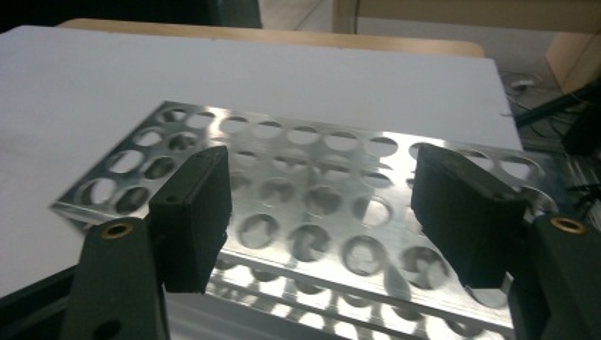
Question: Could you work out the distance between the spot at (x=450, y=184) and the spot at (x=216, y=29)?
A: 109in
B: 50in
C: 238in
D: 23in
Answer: D

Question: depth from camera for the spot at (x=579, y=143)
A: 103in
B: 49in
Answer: B

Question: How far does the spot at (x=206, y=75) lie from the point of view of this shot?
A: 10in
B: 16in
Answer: B

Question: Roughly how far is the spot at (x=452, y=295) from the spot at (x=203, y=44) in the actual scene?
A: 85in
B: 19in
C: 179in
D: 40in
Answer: B

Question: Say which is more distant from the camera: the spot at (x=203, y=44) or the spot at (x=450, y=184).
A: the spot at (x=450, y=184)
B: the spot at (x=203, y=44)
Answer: B

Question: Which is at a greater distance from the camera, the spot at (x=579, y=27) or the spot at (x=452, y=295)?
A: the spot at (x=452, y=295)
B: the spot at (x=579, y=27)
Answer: B

